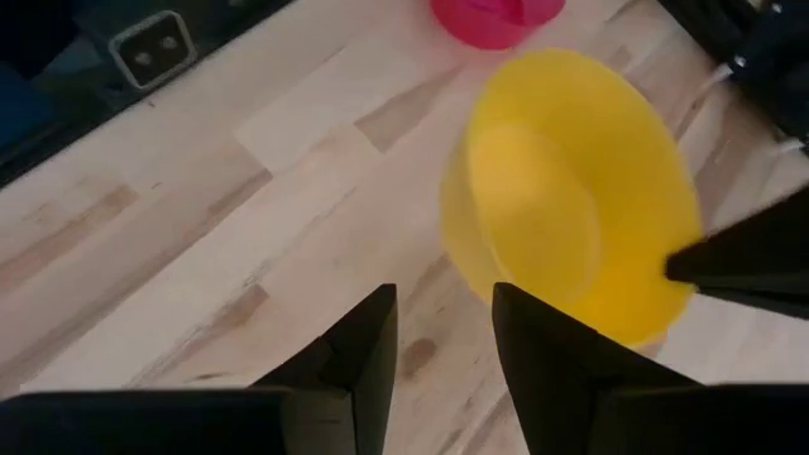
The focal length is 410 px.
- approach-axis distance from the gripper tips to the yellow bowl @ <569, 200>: 9.7 cm
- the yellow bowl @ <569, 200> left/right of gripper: right
